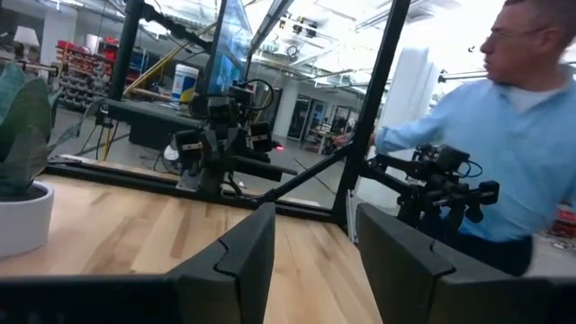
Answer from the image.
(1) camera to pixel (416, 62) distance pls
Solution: I'd say 3453 mm.
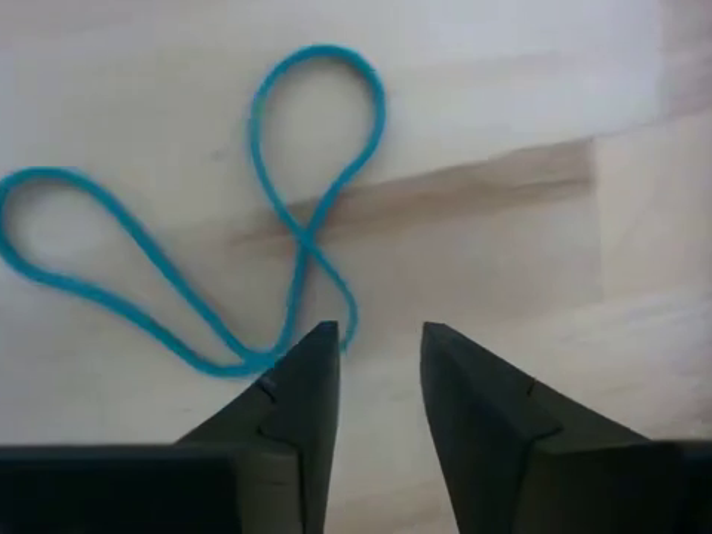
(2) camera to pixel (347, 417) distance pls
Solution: I'd say 131 mm.
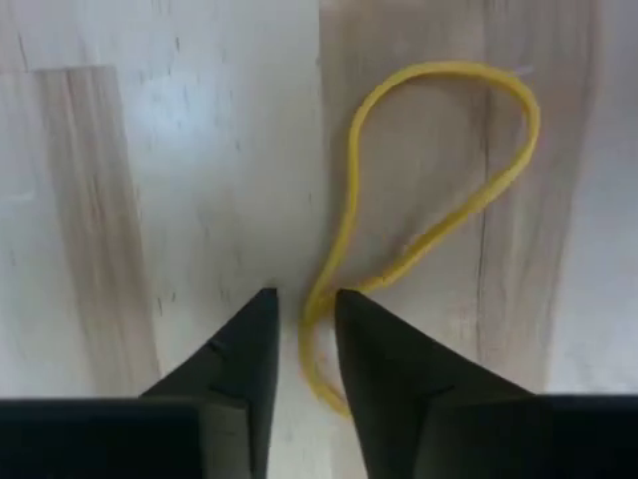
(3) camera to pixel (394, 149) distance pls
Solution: I'd say 86 mm.
